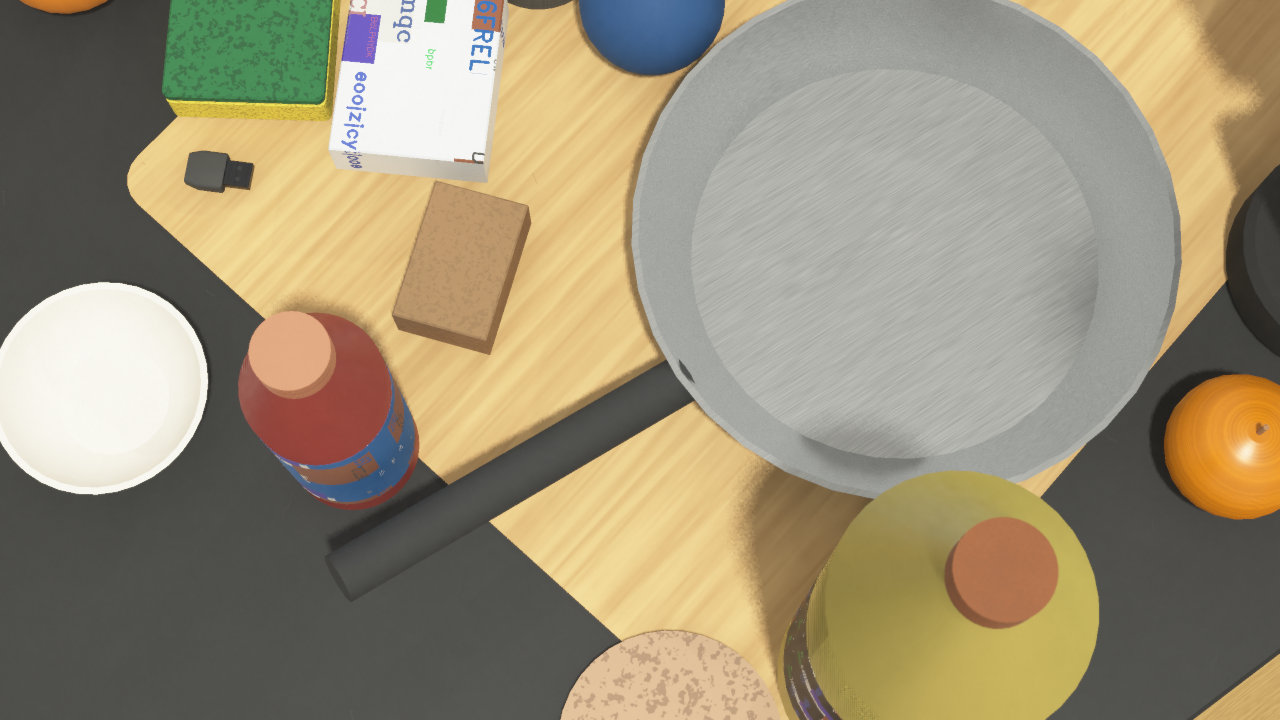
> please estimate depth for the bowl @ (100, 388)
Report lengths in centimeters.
89 cm.
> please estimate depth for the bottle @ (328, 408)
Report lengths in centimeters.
75 cm.
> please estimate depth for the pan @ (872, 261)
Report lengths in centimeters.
90 cm.
